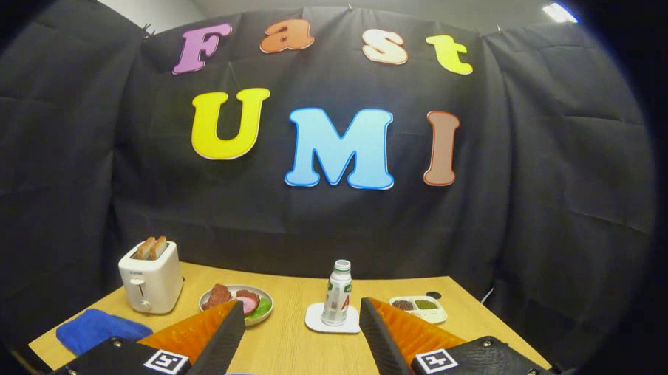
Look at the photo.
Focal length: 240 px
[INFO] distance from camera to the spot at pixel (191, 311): 48 cm.
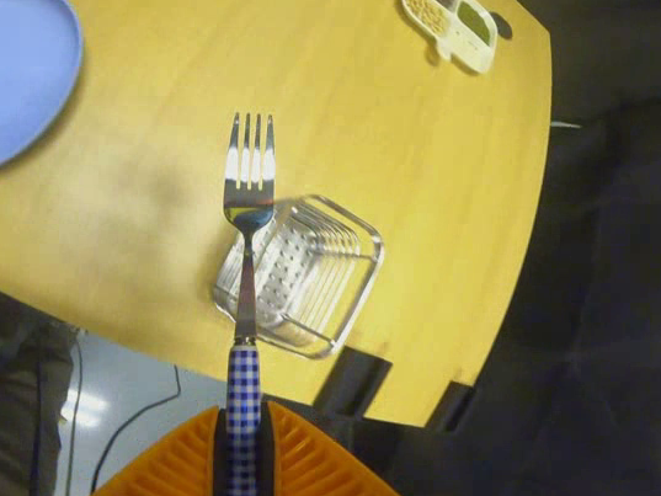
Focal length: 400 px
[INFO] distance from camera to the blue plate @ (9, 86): 22 cm.
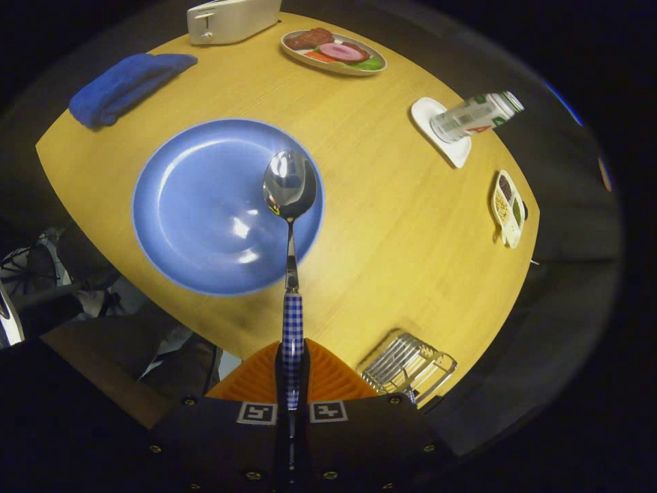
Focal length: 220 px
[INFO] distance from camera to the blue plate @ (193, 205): 21 cm.
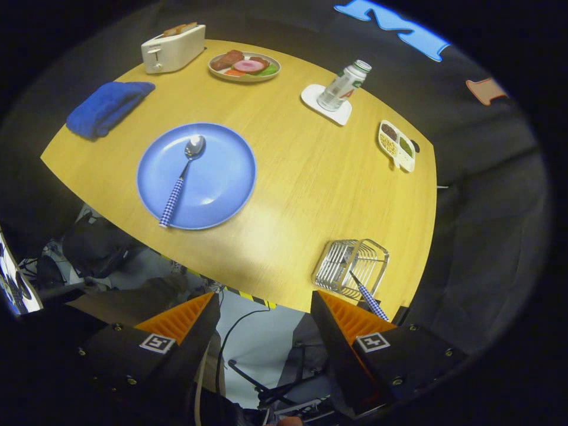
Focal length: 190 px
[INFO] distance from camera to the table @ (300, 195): 36 cm.
